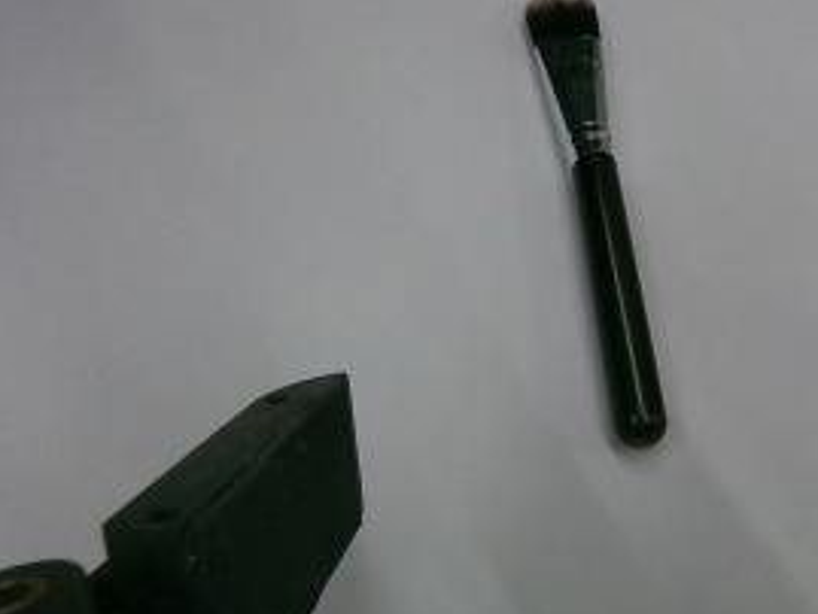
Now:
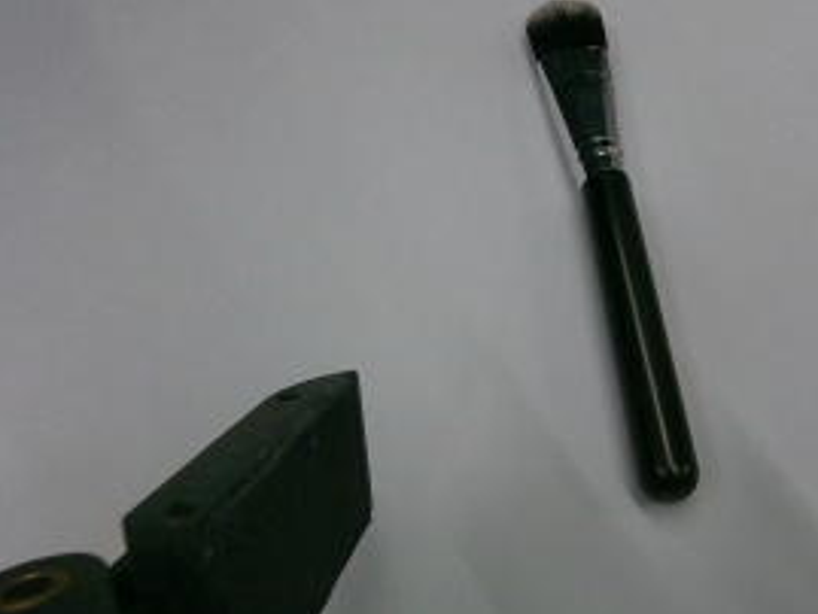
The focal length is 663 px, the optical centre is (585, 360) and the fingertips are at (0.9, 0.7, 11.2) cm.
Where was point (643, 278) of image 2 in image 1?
[626, 257]
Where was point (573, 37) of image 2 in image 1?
[569, 27]
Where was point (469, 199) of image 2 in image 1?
[469, 173]
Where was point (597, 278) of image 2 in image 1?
[584, 252]
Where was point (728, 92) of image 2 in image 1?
[708, 87]
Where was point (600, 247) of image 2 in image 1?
[588, 225]
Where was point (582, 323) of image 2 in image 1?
[569, 293]
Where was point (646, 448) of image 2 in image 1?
[622, 403]
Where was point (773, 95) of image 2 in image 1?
[748, 92]
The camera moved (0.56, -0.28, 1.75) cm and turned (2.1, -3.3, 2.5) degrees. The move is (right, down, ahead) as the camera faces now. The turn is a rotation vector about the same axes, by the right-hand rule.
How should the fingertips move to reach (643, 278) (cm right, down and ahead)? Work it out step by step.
Same point in image 1: (626, 257)
Lens distortion: small
With the camera's turn undone = (626, 257) rotated by (-2.1, 3.3, -2.5) degrees = (660, 279)
Disparity in x = 660 − 643 = 17 px
Pixels from centre = 660 − 585 = 75 px
Depth = (focal length × move right − pixels from centre × move ahead) ÷ disparity = (663 × 0.56 − 75 × 1.75) ÷ 17 = (371.28 − 131.25) ÷ 17 = 240.03 ÷ 17 = 14.1 cm
Right of the camera = (x − centre x) × depth ÷ focal length = (643 − 585) × 14.1 ÷ 663 = 1.2 cm
Down from the camera = (y − centre y) × depth ÷ focal length = (278 − 360) × 14.1 ÷ 663 = -1.7 cm
Offset = (right, down, depth) − fingertips = (1.2, -1.7, 14.1) − (0.9, 0.7, 11.2) = (0.3, -2.4, 2.9) cm
Between the fingers? no
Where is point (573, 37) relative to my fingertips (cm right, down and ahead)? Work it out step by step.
Same point in image 1: (569, 27)
Lens distortion: small
With the camera's turn undone = (569, 27) rotated by (-2.1, 3.3, -2.5) degrees = (593, 57)
Disparity in x = 593 − 573 = 20 px
Pixels from centre = 593 − 585 = 8 px
Depth = (focal length × move right − pixels from centre × move ahead) ÷ disparity = (663 × 0.56 − 8 × 1.75) ÷ 20 = (371.28 − 14) ÷ 20 = 357.28 ÷ 20 = 17.9 cm
Right of the camera = (x − centre x) × depth ÷ focal length = (573 − 585) × 17.9 ÷ 663 = -0.3 cm
Down from the camera = (y − centre y) × depth ÷ focal length = (37 − 360) × 17.9 ÷ 663 = -8.7 cm
Offset = (right, down, depth) − fingertips = (-0.3, -8.7, 17.9) − (0.9, 0.7, 11.2) = (-1.2, -9.4, 6.7) cm
Between the fingers? no
